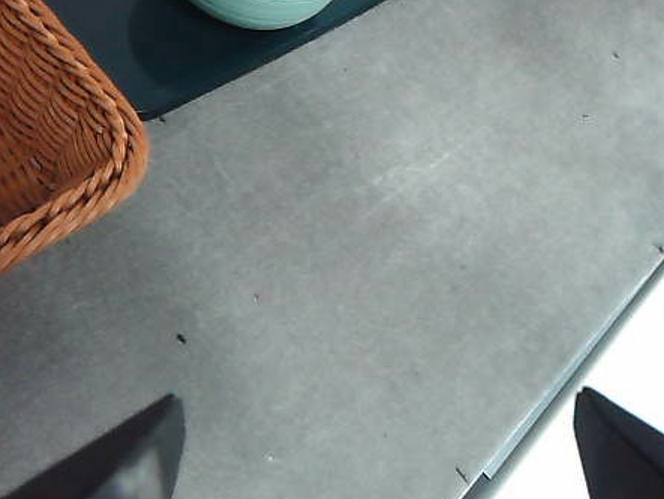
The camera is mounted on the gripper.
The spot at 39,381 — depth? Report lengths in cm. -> 31.1 centimeters.
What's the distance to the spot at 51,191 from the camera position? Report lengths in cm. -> About 33.6 centimeters from the camera.
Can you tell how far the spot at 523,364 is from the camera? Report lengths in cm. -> 38.5 centimeters or so.
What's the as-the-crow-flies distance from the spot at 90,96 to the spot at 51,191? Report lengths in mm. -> It comes to 58 millimeters.
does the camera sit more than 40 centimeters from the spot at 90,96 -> no
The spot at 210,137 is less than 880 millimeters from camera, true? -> yes
